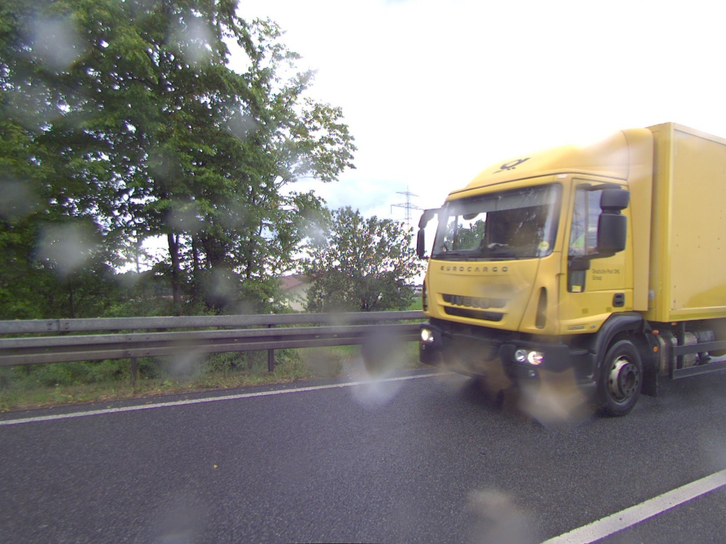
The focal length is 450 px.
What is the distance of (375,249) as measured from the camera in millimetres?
30771

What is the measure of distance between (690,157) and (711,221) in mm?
842

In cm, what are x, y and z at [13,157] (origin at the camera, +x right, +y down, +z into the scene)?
(-520, -164, 637)

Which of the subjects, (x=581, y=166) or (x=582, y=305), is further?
(x=581, y=166)

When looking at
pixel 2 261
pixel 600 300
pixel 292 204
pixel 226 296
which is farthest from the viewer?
pixel 292 204

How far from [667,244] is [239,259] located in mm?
8473

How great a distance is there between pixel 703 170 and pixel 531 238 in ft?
7.52

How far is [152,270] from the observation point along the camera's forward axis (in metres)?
8.87

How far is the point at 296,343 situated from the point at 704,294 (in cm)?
552

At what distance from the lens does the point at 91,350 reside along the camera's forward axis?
17.6ft

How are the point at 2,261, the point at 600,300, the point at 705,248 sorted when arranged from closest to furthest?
the point at 600,300 → the point at 705,248 → the point at 2,261

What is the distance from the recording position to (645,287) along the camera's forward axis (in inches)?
221

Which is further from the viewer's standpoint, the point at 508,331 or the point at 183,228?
the point at 183,228

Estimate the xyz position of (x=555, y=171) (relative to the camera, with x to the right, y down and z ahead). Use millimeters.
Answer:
(2640, -1329, 6326)

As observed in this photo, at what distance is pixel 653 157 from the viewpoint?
579 cm

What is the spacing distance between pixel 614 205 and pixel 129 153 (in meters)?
7.47

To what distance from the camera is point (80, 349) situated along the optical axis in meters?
5.35

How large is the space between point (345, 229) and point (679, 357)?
80.6 ft

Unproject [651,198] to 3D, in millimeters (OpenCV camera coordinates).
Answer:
(3572, -872, 5766)

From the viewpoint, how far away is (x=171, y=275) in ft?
29.4

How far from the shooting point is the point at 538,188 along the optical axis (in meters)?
6.16

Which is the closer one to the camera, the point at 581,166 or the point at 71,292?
the point at 581,166

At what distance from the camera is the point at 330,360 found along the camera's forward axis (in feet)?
101
